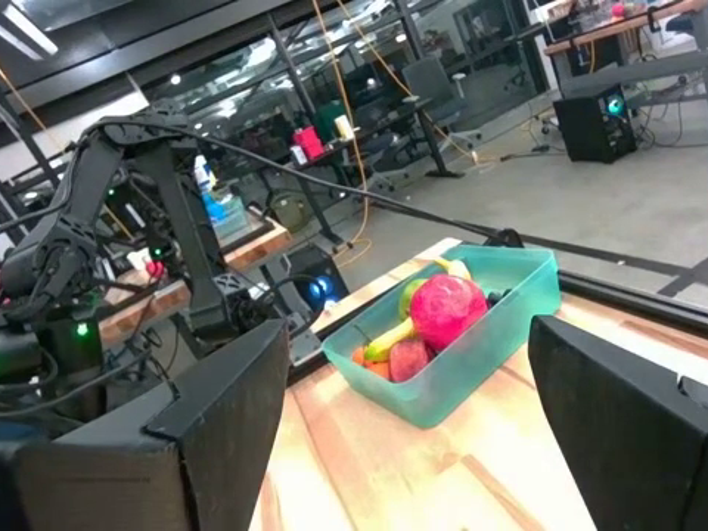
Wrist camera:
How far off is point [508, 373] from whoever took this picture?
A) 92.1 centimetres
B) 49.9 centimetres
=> B) 49.9 centimetres
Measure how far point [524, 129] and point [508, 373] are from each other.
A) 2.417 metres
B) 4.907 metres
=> B) 4.907 metres
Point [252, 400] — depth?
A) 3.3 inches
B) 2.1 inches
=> A) 3.3 inches
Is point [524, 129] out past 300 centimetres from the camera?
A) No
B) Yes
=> B) Yes
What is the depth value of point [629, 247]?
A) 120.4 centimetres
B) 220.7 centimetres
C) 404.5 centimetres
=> B) 220.7 centimetres
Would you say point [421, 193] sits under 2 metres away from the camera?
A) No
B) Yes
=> A) No
